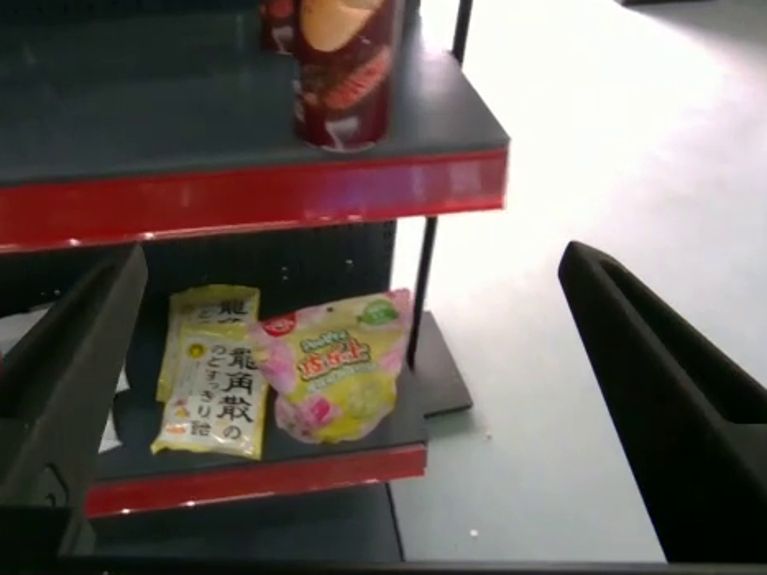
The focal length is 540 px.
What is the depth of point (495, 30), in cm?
240.8
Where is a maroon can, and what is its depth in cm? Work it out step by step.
Position in the image: (345, 48)
Opposite edges: (299, 67), (393, 67)
Apparent size = 393 - 299 = 94 px
Actual size ≈ 5.6 cm
Depth = focal length * actual size / apparent size = 540 * 5.6 / 94 = 32.2 cm
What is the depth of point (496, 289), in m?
1.481
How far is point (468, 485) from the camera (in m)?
1.129
